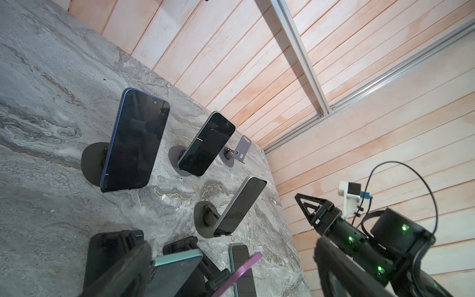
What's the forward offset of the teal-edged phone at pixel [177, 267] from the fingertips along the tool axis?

3.5 centimeters

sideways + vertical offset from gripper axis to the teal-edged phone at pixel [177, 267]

5.5 centimeters to the left, 8.0 centimeters down

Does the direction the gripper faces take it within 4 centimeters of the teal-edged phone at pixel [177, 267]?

nope

